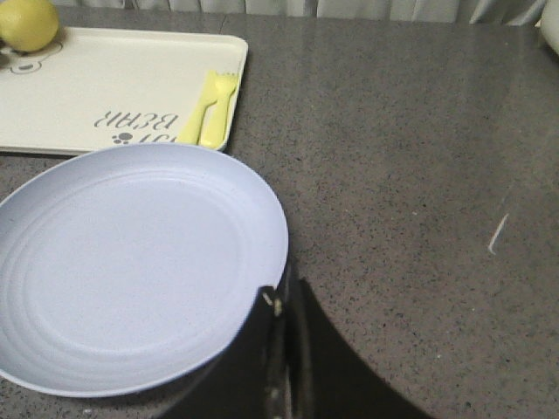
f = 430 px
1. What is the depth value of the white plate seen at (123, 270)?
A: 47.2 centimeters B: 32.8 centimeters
B
